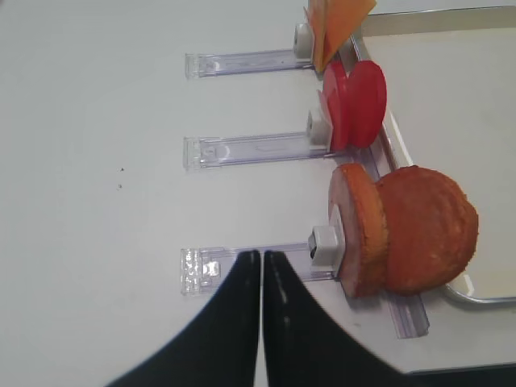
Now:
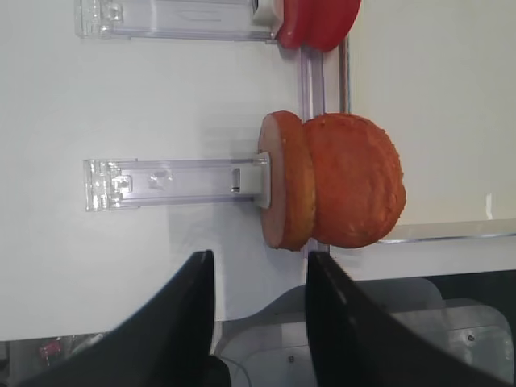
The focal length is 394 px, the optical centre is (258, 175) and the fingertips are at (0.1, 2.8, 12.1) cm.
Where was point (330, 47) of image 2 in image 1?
[373, 134]
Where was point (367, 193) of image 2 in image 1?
[437, 216]
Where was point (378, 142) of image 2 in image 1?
[431, 173]
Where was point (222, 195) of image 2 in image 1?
[302, 273]
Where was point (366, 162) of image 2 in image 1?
[427, 191]
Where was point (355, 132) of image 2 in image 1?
[411, 175]
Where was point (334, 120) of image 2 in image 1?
[390, 176]
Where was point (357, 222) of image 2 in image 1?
[437, 247]
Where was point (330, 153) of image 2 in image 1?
[394, 201]
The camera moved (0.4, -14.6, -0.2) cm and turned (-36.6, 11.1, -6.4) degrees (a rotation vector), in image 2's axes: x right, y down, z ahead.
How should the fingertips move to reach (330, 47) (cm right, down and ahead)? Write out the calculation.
In image 1: (373, 134)
Lens distortion: small
Without the rotation = (373, 134) rotated by (36.6, -11.1, 6.4) degrees = (336, -161)
Disparity in y = -161 − 47 = -208 px
Pixels from centre = -161 − 175 = -336 px
Depth = (focal length × move down − pixels from centre × move ahead) ÷ disparity = (394 × (-14.6) − (-336) × (-0.2)) ÷ (-208) = (-5752.4 − 67.2) ÷ (-208) = -5819.6 ÷ (-208) = 28.0 cm
Right of the camera = (x − centre x) × depth ÷ focal length = (330 − 258) × 28.0 ÷ 394 = 5.1 cm
Down from the camera = (y − centre y) × depth ÷ focal length = (47 − 175) × 28.0 ÷ 394 = -9.1 cm
Offset = (right, down, depth) − fingertips = (5.1, -9.1, 28.0) − (0.1, 2.8, 12.1) = (5.0, -11.9, 15.9) cm
Between the fingers? no
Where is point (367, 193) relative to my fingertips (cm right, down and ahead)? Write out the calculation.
In image 1: (437, 216)
Lens distortion: small
Without the rotation = (437, 216) rotated by (36.6, -11.1, 6.4) degrees = (376, -33)
Disparity in y = -33 − 193 = -226 px
Pixels from centre = -33 − 175 = -208 px
Depth = (focal length × move down − pixels from centre × move ahead) ÷ disparity = (394 × (-14.6) − (-208) × (-0.2)) ÷ (-226) = (-5752.4 − 41.6) ÷ (-226) = -5794 ÷ (-226) = 25.6 cm
Right of the camera = (x − centre x) × depth ÷ focal length = (367 − 258) × 25.6 ÷ 394 = 7.1 cm
Down from the camera = (y − centre y) × depth ÷ focal length = (193 − 175) × 25.6 ÷ 394 = 1.2 cm
Offset = (right, down, depth) − fingertips = (7.1, 1.2, 25.6) − (0.1, 2.8, 12.1) = (7.0, -1.6, 13.5) cm
Between the fingers? no
